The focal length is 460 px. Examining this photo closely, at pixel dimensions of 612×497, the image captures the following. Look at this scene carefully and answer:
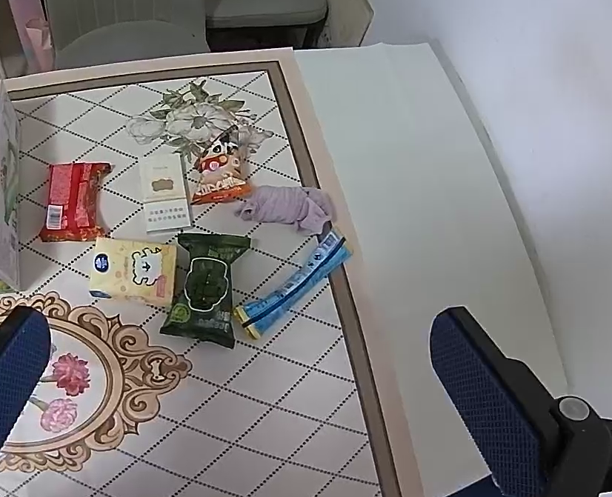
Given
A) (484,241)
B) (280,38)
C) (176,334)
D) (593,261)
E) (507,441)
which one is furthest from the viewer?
(280,38)

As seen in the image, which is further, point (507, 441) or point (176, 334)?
point (176, 334)

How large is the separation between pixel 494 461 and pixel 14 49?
1.917 meters

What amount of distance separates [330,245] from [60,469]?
0.430 m

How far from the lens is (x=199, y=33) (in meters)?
1.050

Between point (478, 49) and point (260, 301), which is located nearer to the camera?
point (260, 301)

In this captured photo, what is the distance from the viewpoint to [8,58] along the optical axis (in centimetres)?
136.5

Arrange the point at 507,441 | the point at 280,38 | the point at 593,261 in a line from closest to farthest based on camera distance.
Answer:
the point at 507,441 < the point at 593,261 < the point at 280,38

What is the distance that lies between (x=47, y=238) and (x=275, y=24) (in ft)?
3.127

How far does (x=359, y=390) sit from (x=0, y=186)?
487 mm

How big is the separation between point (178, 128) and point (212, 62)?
13.9cm

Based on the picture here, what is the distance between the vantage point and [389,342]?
576 millimetres

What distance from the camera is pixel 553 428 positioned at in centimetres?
7.6

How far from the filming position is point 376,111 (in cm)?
70.4

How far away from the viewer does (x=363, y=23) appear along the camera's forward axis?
1081 millimetres

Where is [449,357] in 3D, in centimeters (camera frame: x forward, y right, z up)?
(11.4, 3.8, -2.9)

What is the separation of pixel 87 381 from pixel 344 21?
1115 millimetres

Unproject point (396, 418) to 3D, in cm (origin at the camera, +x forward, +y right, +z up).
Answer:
(54.4, 11.9, -21.7)

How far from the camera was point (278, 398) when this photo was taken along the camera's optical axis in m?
0.520

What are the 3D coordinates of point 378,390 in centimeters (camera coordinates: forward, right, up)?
(55.2, 9.4, -17.9)

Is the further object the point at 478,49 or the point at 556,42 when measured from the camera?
the point at 478,49

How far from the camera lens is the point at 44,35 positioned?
101.7cm

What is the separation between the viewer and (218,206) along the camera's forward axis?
583mm
